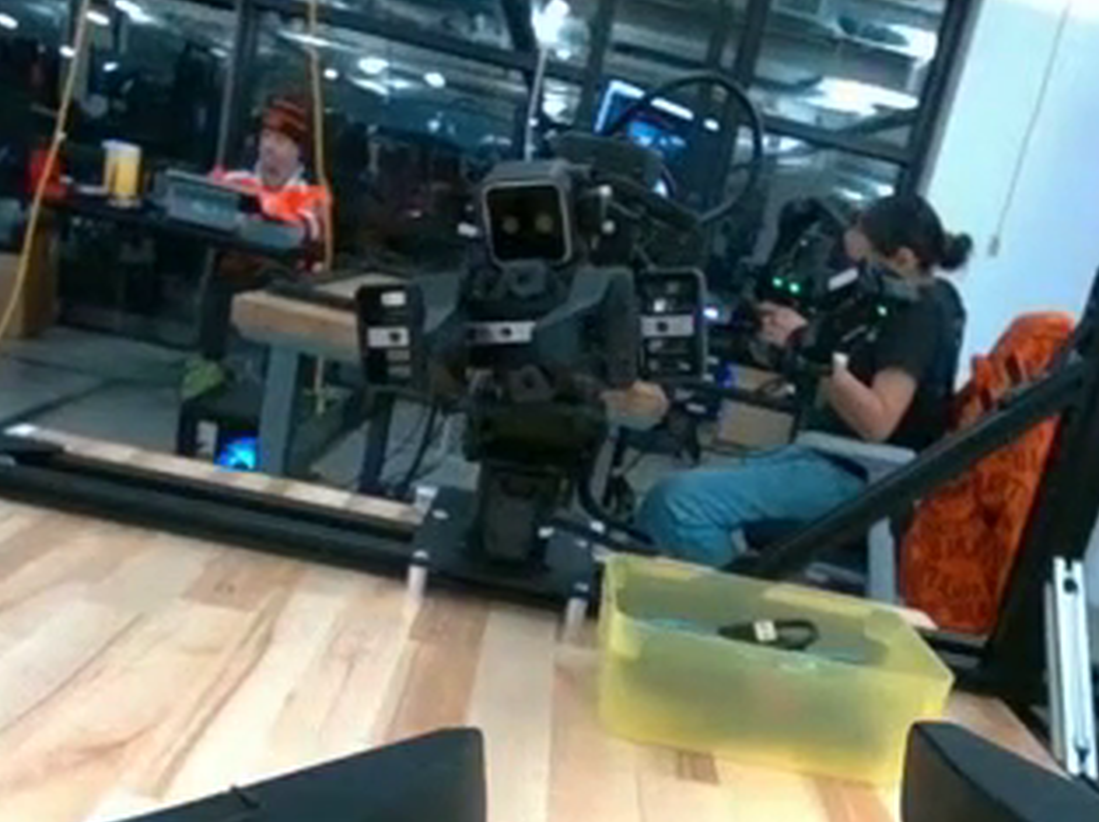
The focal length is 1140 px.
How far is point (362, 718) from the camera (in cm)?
56.3
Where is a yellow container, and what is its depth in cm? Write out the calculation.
Pixel: (806, 711)
Edge pixels: (604, 641), (944, 706)
Apparent size = sqrt((944 - 604)^2 + (706 - 641)^2) = 346 px
True size: about 18.6 cm
Distance from the camera = focal length * true size / apparent size = 1140 * 18.6 / 346 = 61.3 cm
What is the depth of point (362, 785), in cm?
8.6
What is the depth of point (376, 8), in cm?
429.6
